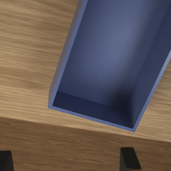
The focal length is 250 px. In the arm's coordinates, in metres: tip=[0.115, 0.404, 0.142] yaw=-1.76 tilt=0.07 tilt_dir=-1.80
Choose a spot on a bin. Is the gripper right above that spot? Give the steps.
Bin: at (117, 57)
Going straight down, the gripper lands at: (61, 74)
Offset right in the picture ≈ 0.109 m
Offset up in the picture ≈ 0.006 m
Picture right, in the arm's axes = (cos(yaw), sin(yaw)) = (cos(-1.76), sin(-1.76)) = (-0.188, -0.982)
Picture up, in the arm's axes = (-sin(yaw), cos(yaw)) = (0.982, -0.188)
Move = offset right × picture right + offset up × picture up = 0.109 × (-0.188, -0.982) + 0.006 × (0.982, -0.188) = (-0.015, -0.108) m
Target = tip + move = (0.115, 0.404) + (-0.015, -0.108) = (0.100, 0.296) m
Length of the move = √((-0.015)² + (-0.108)²) = 0.109 m
Lined up (within 0.02 m)? 0.109 ≥ 0.02, so no
